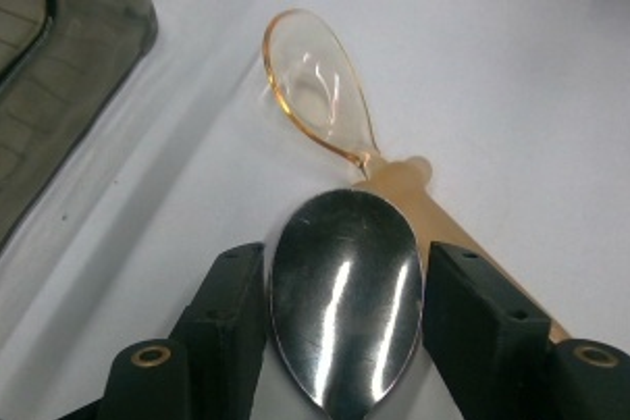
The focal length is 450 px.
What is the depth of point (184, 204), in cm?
12.1
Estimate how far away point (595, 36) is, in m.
0.15
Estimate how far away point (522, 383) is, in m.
0.07
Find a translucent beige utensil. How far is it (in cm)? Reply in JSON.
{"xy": [310, 69], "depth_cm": 14.0}
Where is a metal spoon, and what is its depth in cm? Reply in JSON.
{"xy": [346, 273], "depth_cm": 8.8}
